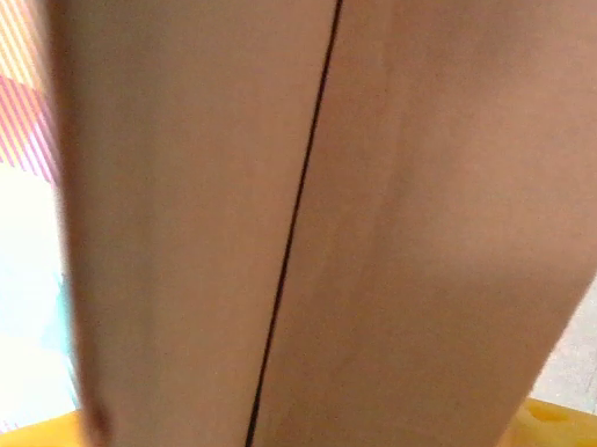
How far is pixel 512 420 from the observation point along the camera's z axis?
0.241 ft

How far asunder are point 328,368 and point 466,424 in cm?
2.4

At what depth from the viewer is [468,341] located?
0.06 m

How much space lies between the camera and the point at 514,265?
0.193ft

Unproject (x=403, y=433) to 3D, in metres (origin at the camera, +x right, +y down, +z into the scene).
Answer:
(0.017, 0.033, 0.069)

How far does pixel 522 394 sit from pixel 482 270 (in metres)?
0.02

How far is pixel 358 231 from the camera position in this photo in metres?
0.06

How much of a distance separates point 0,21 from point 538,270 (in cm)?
56.3

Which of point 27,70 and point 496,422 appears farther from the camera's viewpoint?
point 27,70

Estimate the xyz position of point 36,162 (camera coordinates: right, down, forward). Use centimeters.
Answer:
(-28.7, -6.6, 50.8)

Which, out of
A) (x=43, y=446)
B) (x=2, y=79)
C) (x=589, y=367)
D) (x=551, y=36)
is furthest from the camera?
(x=2, y=79)

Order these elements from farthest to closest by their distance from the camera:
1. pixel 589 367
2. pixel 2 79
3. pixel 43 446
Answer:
pixel 2 79 > pixel 589 367 > pixel 43 446

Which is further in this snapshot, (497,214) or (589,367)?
(589,367)

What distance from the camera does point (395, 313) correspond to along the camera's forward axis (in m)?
0.06

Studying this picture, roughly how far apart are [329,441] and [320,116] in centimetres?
5.1

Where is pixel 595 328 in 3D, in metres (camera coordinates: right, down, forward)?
(0.151, 0.053, 0.223)

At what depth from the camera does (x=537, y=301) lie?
0.199 feet

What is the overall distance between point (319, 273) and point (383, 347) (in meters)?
0.01

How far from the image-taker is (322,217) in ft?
0.20

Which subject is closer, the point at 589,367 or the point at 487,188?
the point at 487,188

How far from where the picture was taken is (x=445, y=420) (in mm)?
68

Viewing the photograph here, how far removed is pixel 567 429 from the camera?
0.07 meters
